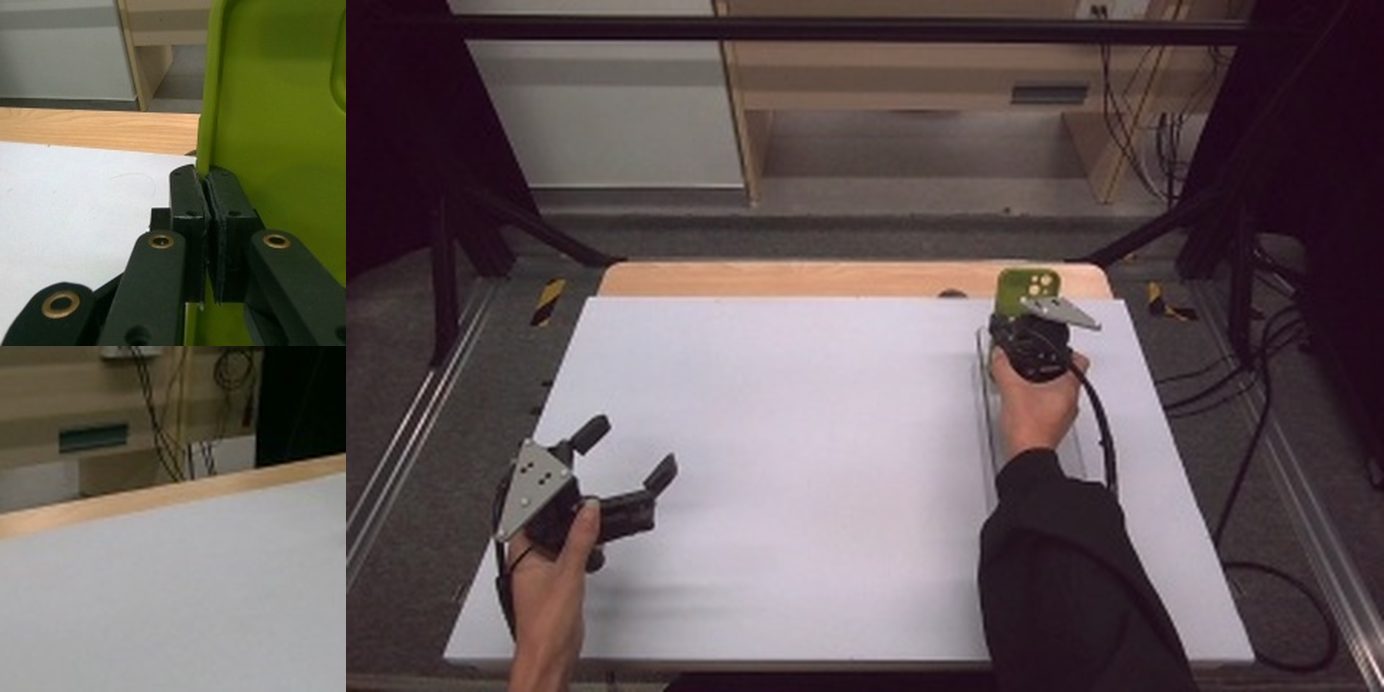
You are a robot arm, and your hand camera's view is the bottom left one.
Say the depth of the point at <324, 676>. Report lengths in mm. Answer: 312 mm
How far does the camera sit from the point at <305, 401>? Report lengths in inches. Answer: 62.3 in
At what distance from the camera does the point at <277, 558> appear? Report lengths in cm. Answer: 43.9 cm
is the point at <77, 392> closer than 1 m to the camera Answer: No
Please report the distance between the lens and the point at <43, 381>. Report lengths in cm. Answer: 150.3 cm
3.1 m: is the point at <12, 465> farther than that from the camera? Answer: No
